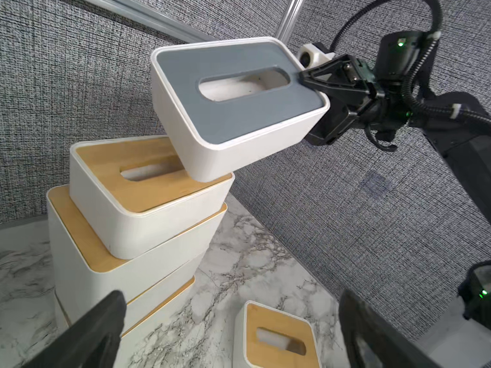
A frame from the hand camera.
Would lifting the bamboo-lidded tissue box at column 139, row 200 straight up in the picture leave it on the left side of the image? Yes
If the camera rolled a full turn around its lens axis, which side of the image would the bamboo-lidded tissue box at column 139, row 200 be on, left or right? Left
